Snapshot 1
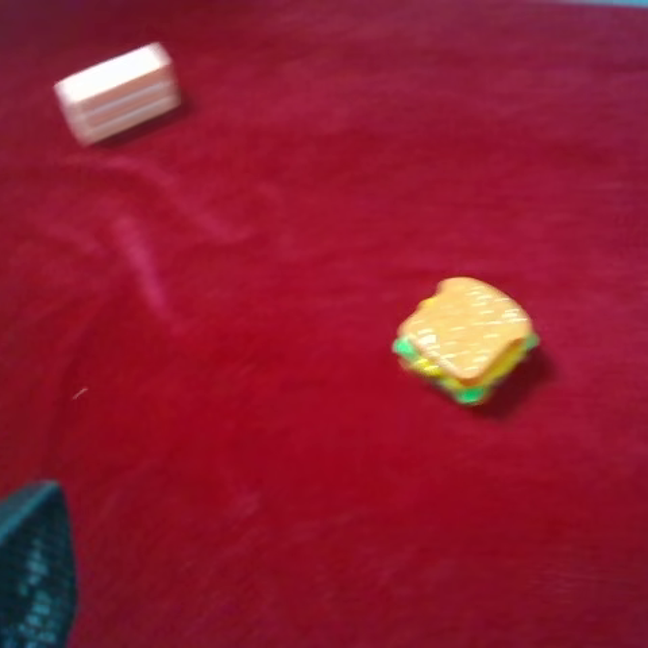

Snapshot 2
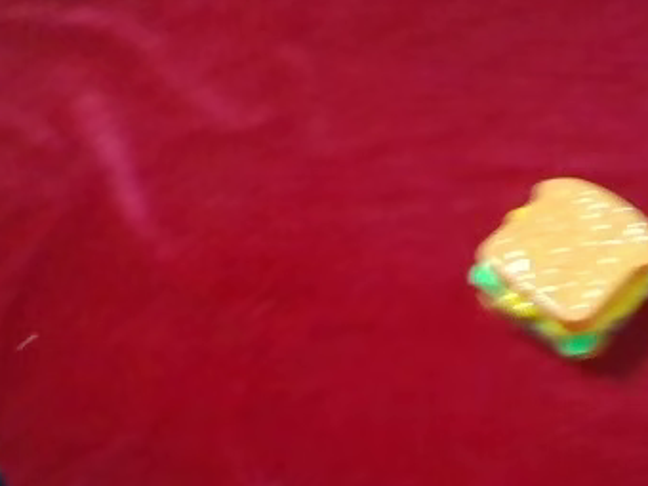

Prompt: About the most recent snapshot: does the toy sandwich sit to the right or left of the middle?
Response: right

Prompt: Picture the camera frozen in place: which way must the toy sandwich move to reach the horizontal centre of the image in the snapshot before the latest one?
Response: left

